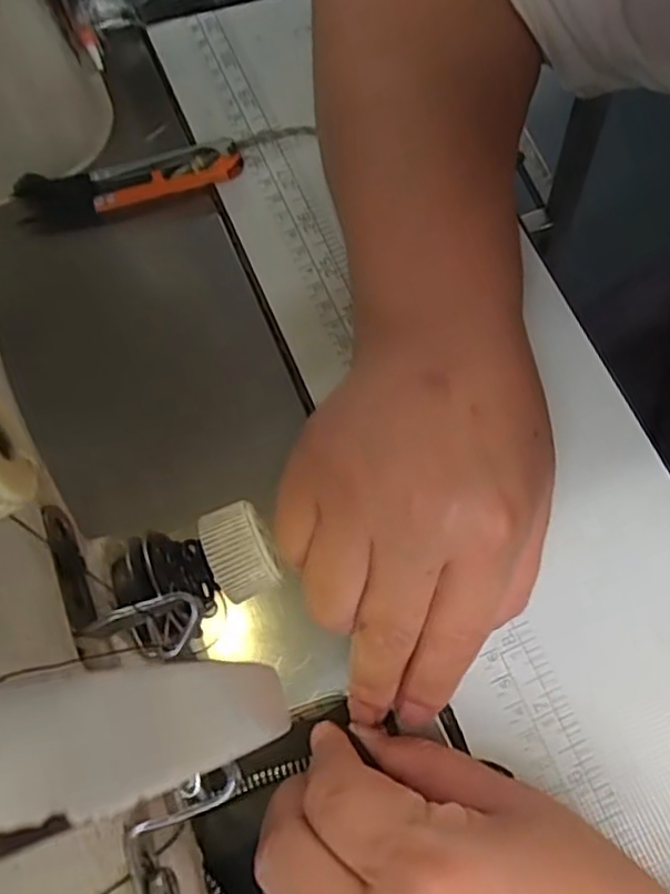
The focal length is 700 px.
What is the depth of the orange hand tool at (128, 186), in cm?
32.1
